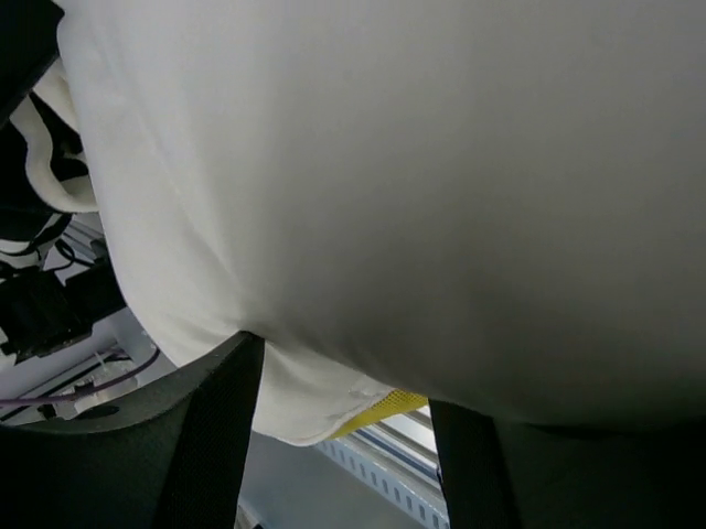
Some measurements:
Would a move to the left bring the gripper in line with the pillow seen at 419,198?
no

